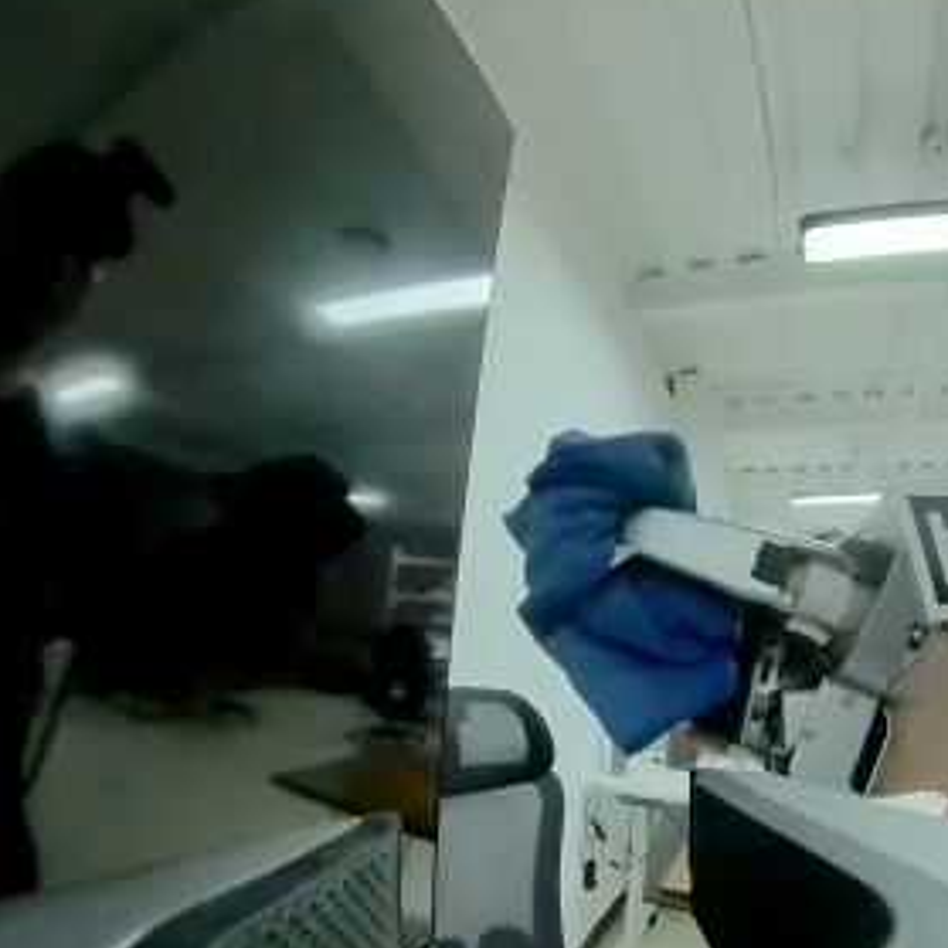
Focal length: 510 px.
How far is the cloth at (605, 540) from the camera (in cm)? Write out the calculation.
Actual span ≈ 14.2 cm
Endpoints: (564, 433), (677, 728)
Apparent span = √((677 − 564)² + (728 − 433)²) = 316 px
Depth = focal length × actual span ÷ apparent span = 510 × 14.2 ÷ 316 = 22.9 cm
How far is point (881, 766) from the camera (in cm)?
19.7
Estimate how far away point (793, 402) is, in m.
3.304
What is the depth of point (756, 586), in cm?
21.3
